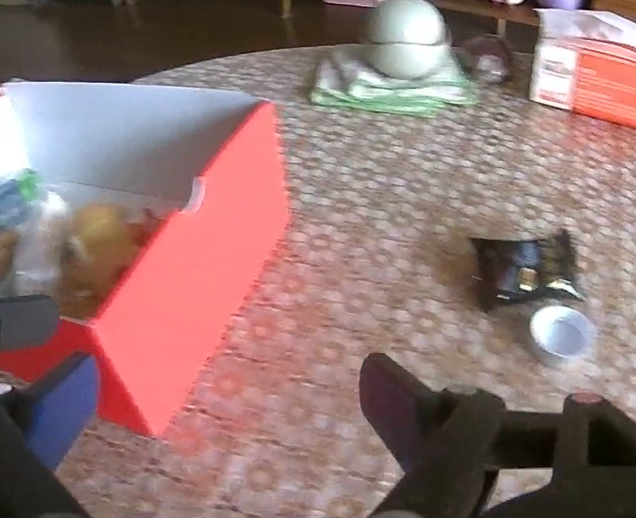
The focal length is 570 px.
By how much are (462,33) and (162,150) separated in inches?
65.01

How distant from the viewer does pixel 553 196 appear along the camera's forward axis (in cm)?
45.4

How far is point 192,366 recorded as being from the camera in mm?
342

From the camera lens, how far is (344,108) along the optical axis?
57.4 cm

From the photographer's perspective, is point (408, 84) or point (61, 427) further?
point (408, 84)

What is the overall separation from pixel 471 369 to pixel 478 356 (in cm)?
1.1

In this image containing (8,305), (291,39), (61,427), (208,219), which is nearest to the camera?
(61,427)

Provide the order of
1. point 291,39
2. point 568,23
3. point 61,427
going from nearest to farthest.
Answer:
1. point 61,427
2. point 568,23
3. point 291,39

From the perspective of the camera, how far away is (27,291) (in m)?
0.320

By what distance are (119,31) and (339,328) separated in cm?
224.4

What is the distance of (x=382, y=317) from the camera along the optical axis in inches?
14.88

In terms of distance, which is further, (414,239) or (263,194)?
(414,239)

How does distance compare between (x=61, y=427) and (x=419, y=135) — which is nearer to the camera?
(x=61, y=427)

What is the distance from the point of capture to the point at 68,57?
2044 mm

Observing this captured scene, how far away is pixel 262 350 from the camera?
36.5 cm

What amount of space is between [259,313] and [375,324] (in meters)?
0.079

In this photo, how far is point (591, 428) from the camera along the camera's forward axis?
8.5cm

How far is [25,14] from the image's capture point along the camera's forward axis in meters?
2.603

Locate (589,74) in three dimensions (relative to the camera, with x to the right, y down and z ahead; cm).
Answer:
(27.6, -17.5, 50.2)

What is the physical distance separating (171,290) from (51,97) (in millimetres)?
262

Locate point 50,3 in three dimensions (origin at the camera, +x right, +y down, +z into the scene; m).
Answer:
(-1.406, -1.377, 2.608)

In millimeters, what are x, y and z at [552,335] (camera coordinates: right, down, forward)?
(151, 49, 343)

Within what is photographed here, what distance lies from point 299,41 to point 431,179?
1.579m
